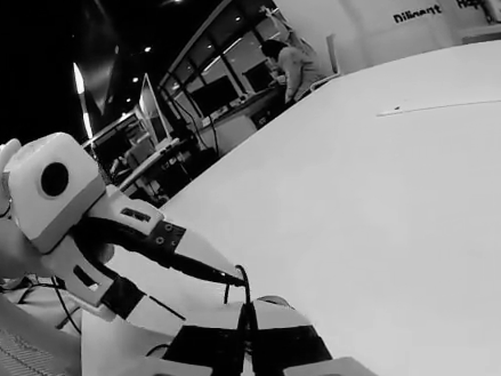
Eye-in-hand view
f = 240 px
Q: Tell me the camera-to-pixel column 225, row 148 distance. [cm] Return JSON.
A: {"result_cm": 236.7}
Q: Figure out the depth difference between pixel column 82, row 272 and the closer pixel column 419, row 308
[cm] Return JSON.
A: {"result_cm": 2.0}
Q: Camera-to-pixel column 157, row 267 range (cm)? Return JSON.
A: {"result_cm": 31.1}
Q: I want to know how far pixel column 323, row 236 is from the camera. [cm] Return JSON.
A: {"result_cm": 20.1}
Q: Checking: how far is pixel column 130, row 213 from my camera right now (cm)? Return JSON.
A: {"result_cm": 16.1}
